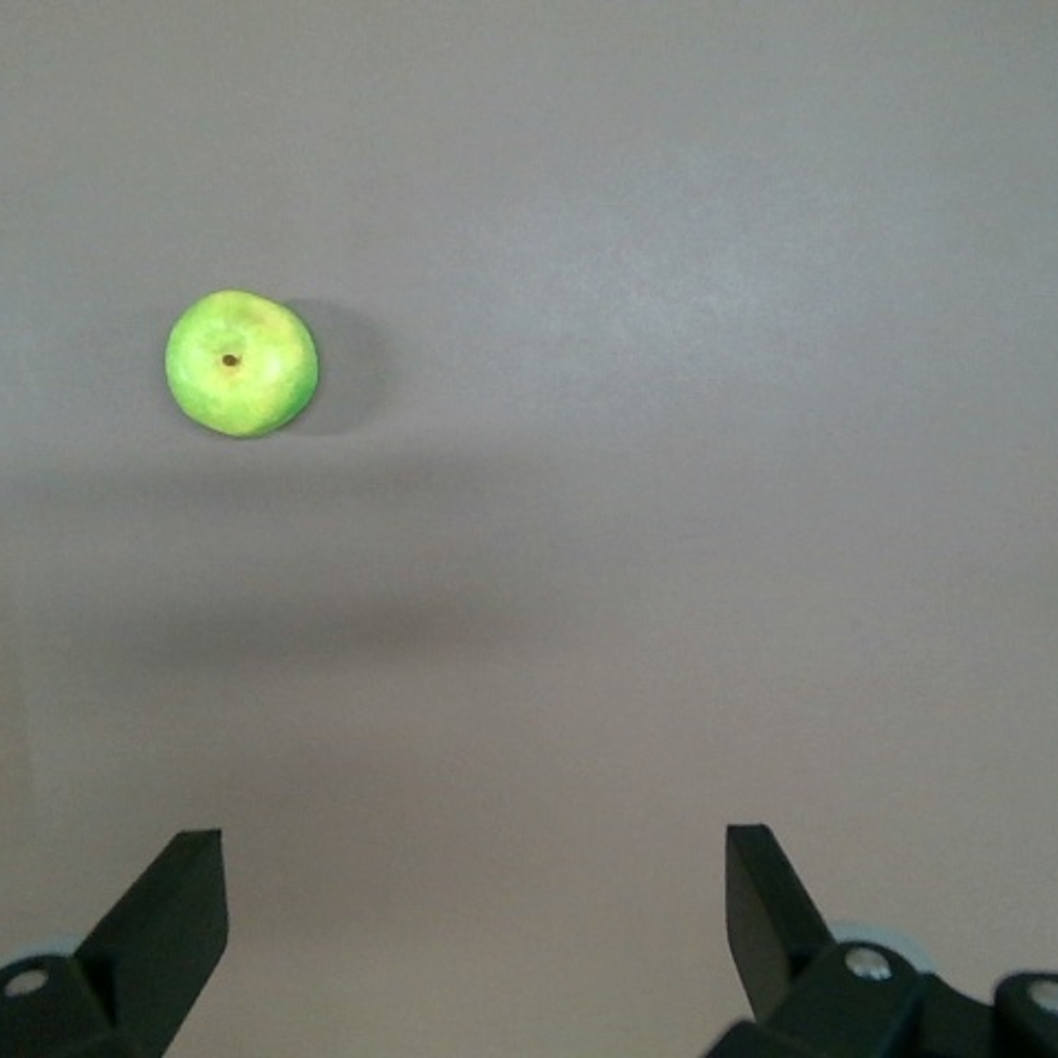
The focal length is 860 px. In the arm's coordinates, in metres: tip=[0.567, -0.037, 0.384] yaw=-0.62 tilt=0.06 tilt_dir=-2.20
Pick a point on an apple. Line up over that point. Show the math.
Apple: pixel (241, 353)
Where the gripper would land: (509, 523)
Gap right in the picture ≈ -0.141 m
Gap up in the picture ≈ 0.105 m
Picture right, in the arm's axes = (cos(yaw), sin(yaw)) = (cos(-0.62), sin(-0.62)) = (0.814, -0.581)
Picture up, in the arm's axes = (-sin(yaw), cos(yaw)) = (0.581, 0.814)
Move = gap right * picture right + gap up * picture up = -0.141 * (0.814, -0.581) + 0.105 * (0.581, 0.814) = (-0.054, 0.167) m
New position = tip + move = (0.567, -0.037) + (-0.054, 0.167) = (0.513, 0.130) m
Length of the move = sqrt((-0.054)^2 + 0.167^2) = 0.176 m
Lined up before moving (within 0.02 m)? 0.176 >= 0.02, so no
